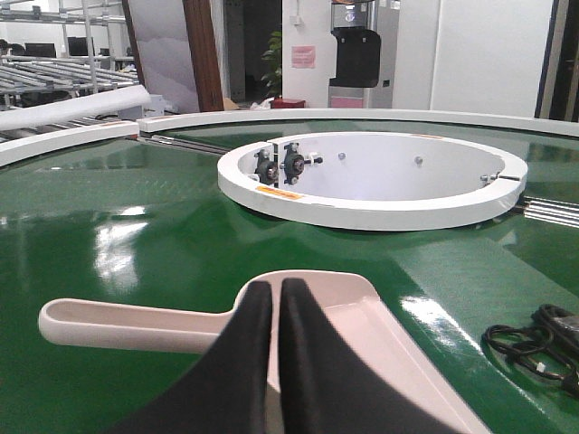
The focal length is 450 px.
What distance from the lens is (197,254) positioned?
1.868ft

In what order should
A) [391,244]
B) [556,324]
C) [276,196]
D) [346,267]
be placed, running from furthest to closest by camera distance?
[276,196] → [391,244] → [346,267] → [556,324]

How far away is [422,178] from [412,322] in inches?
29.23

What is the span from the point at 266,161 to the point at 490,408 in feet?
2.42

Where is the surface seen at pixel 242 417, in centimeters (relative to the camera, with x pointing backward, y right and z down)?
(-6.0, -0.5, 3.0)

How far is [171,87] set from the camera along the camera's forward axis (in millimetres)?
2059

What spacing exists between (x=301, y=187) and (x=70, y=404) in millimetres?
846

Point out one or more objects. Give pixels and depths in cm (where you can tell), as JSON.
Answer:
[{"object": "dustpan", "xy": [365, 334], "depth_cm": 40.3}, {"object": "coiled black cable", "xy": [532, 348]}]

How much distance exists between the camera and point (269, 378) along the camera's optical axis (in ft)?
1.09

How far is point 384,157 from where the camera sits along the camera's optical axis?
115.4cm

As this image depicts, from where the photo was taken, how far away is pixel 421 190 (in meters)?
1.10

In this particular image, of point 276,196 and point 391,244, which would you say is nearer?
point 391,244

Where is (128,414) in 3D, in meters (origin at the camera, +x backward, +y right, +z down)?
(-0.325, -0.107, 0.158)

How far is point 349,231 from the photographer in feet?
2.08

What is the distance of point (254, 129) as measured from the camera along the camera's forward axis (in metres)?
1.47

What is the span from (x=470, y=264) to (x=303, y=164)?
61.7cm

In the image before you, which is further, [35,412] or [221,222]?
[221,222]

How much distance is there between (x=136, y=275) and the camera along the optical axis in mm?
517
